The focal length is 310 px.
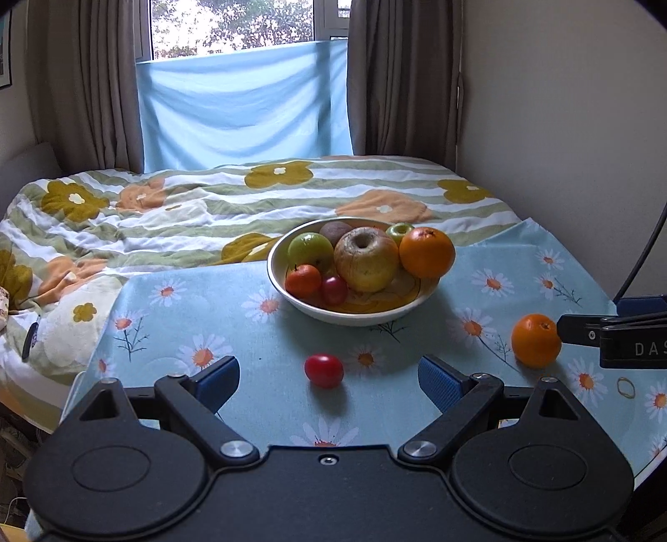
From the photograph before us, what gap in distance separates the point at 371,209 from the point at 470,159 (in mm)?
786

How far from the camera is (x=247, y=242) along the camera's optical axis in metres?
0.793

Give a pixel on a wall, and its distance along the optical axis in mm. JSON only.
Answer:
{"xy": [563, 125], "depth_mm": 697}

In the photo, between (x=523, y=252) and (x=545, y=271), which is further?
(x=523, y=252)

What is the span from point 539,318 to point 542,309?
9.3 cm

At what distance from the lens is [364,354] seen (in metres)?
0.292

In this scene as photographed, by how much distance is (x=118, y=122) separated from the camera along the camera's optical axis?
1.112 metres

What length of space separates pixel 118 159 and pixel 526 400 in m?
1.781

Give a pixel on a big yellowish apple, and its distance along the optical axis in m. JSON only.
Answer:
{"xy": [366, 259], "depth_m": 0.312}

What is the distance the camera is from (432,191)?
3.410 ft

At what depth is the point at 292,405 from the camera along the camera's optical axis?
0.251 meters

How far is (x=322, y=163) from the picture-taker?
116.8cm

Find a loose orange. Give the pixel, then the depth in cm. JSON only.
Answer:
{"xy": [536, 340], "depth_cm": 25.0}

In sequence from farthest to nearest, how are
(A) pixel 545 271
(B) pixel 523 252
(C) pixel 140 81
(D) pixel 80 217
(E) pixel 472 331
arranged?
(C) pixel 140 81 > (D) pixel 80 217 > (B) pixel 523 252 > (A) pixel 545 271 > (E) pixel 472 331

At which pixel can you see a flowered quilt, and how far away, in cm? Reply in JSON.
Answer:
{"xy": [209, 209], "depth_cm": 94.4}

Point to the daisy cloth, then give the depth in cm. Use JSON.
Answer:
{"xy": [259, 334], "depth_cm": 31.4}

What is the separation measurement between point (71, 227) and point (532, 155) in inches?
67.07

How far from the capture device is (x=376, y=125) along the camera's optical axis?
1.403m

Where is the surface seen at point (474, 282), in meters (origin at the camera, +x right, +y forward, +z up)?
(0.189, 0.373, 0.009)

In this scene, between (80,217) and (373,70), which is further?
(373,70)

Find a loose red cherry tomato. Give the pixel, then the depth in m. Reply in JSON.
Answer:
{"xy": [324, 370], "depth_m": 0.254}

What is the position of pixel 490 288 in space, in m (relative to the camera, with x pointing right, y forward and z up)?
(0.209, 0.364, 0.001)

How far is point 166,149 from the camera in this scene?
1.383m
